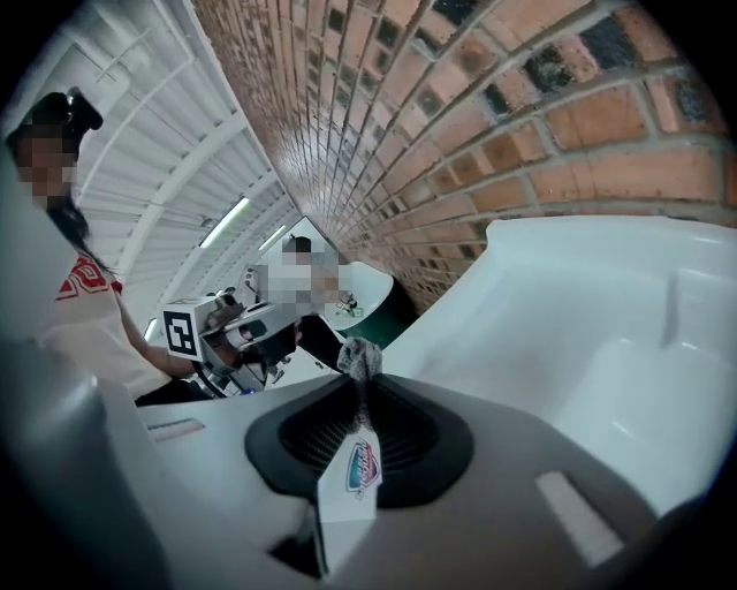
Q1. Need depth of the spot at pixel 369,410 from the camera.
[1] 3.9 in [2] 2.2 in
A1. 1

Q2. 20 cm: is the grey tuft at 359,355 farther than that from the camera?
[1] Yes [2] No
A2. 2

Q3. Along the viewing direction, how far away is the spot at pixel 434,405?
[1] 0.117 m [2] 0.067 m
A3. 2

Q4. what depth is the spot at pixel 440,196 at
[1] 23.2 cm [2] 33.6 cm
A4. 2

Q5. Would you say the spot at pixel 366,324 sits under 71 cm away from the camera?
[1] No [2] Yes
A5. 1

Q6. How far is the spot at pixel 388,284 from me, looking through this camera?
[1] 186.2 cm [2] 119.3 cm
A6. 2

